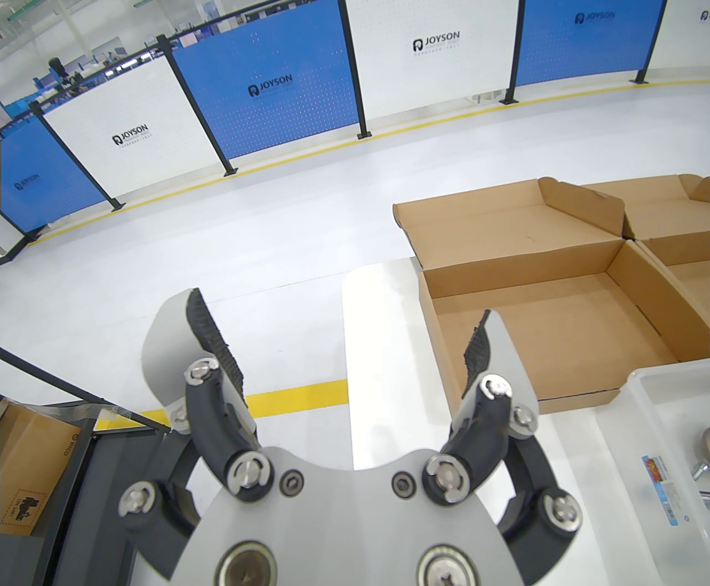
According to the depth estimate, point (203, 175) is 2.71 m from the camera.
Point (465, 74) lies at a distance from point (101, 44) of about 4.90 m.
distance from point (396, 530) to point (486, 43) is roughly 3.11 m
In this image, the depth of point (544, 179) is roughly 0.54 m.
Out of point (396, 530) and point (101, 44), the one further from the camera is point (101, 44).
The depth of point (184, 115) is 2.24 m.
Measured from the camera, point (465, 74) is 2.17 m away.
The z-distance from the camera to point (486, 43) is 2.00 m.
